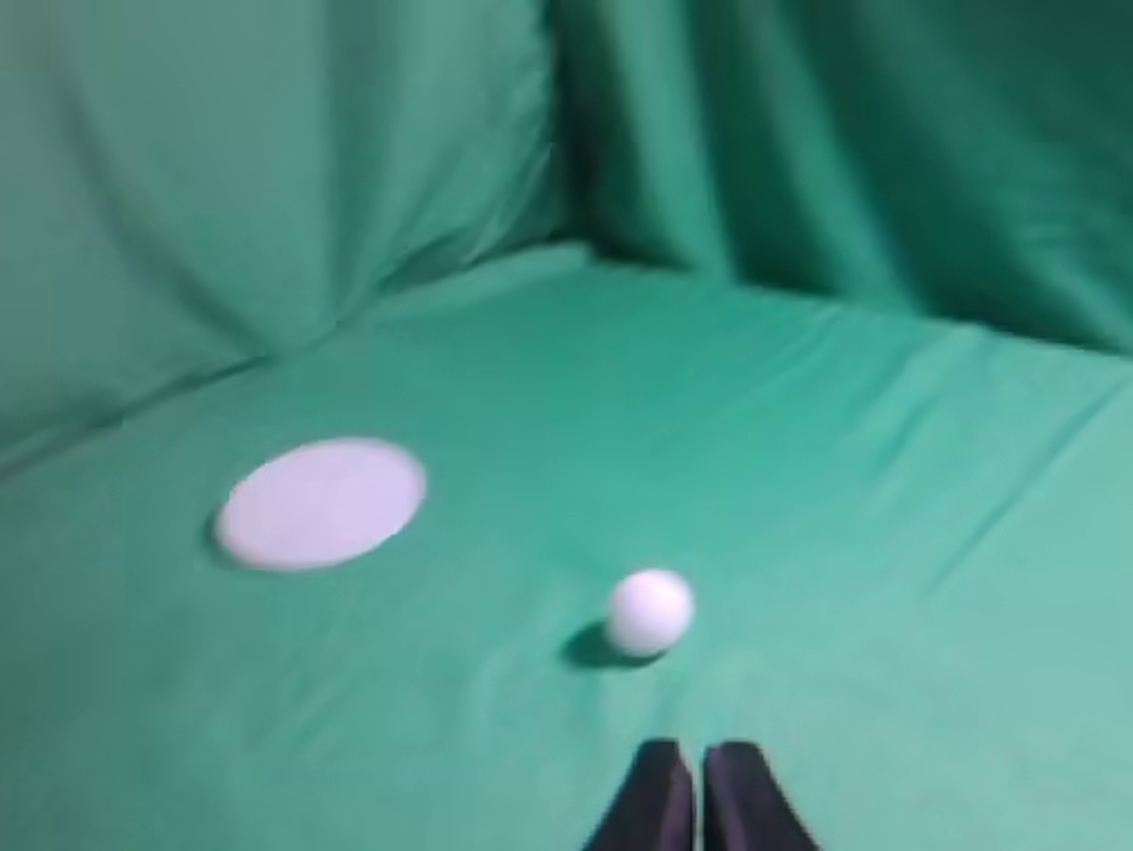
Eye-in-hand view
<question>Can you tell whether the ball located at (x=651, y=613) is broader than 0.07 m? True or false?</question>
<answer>false</answer>
